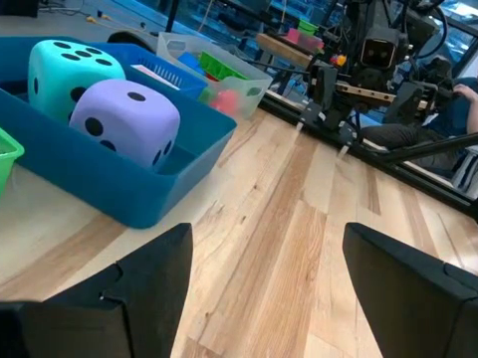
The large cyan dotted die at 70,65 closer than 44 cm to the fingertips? yes
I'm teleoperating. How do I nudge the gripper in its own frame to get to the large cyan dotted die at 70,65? 17.9 cm to the left, 5.6 cm up and 23.1 cm forward
